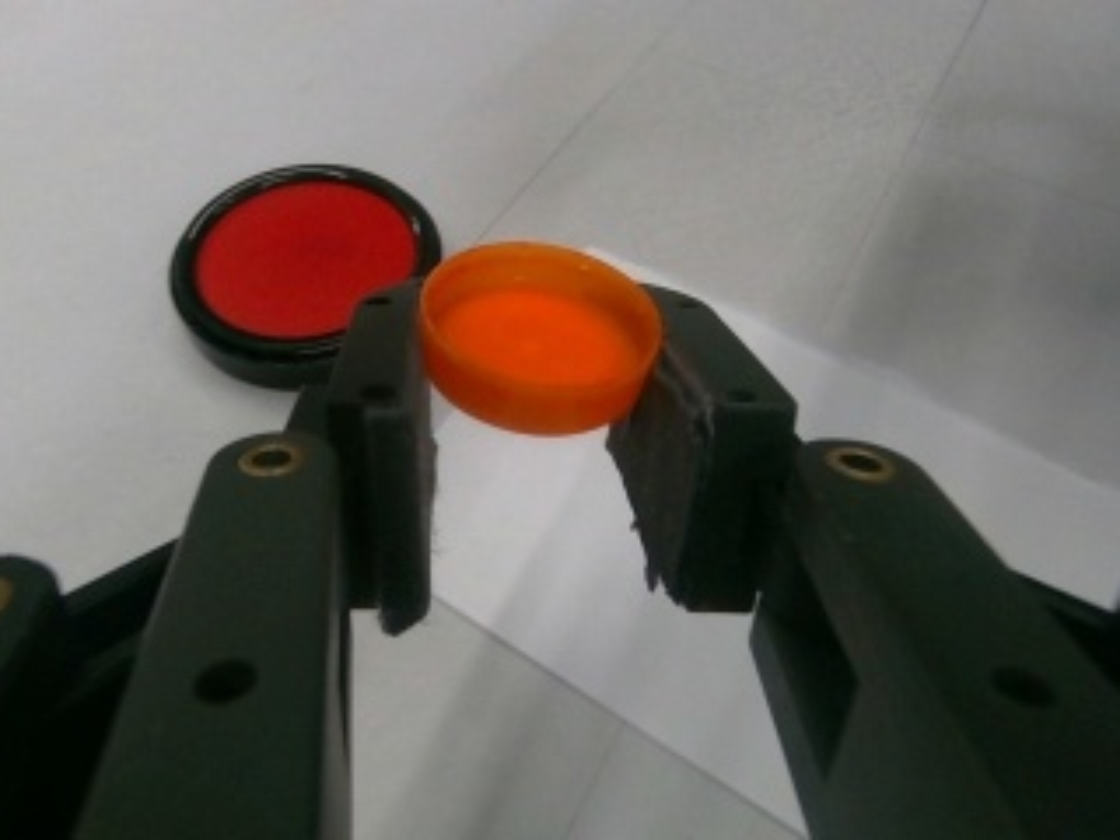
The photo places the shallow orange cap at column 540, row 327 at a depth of 8.1 cm.
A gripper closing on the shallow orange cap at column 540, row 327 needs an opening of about 2.5 cm.
